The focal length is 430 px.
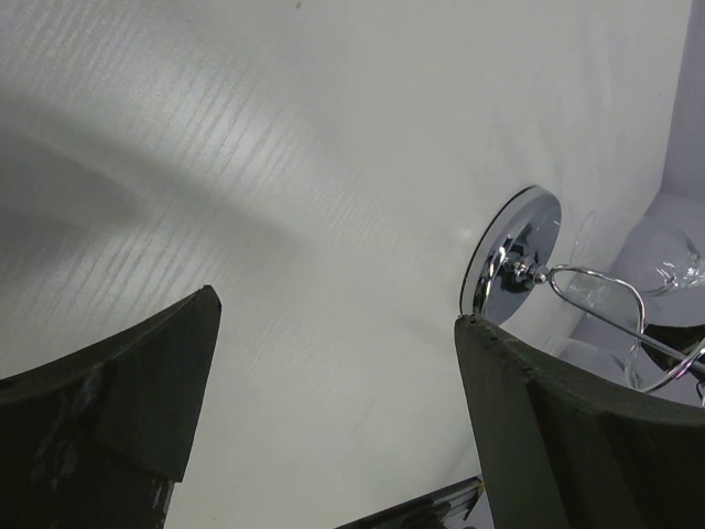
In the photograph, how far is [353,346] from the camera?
30.1 centimetres

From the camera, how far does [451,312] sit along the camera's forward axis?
39.6 centimetres

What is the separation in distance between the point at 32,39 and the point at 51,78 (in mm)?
10

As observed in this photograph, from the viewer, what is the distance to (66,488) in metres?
0.077

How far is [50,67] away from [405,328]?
280mm

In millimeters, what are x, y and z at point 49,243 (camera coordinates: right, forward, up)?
(-100, 139, 9)

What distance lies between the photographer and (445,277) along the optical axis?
35.6cm

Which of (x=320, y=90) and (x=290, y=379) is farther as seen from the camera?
(x=290, y=379)

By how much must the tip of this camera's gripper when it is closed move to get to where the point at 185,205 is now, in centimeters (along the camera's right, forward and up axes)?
(-6.0, 1.8, 4.4)

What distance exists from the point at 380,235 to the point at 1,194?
18.5 cm

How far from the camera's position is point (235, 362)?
22.5 cm

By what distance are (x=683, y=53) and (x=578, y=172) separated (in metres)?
0.276

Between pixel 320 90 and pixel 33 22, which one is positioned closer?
pixel 33 22

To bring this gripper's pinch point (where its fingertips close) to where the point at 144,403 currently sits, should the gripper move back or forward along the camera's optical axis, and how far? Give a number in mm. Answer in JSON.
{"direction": "back", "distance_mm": 46}

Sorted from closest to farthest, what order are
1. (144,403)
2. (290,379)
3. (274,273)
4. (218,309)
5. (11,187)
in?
(144,403) < (11,187) < (218,309) < (274,273) < (290,379)

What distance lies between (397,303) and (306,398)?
0.093 metres

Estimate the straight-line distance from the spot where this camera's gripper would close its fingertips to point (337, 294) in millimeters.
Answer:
113

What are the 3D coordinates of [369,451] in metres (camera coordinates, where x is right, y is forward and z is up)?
(0.013, 0.405, -0.171)

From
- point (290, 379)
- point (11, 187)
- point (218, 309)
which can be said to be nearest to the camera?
point (11, 187)

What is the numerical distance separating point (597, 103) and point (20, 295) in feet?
1.596

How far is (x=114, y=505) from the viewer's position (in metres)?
0.090

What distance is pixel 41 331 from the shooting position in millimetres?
149

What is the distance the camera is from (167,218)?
165mm

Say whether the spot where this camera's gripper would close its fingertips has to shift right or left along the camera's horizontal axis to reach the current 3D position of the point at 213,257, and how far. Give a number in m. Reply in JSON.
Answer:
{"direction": "left", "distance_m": 0.055}

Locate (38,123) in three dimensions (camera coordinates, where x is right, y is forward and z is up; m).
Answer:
(-0.092, 0.124, 0.042)

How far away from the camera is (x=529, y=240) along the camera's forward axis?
39.8 cm
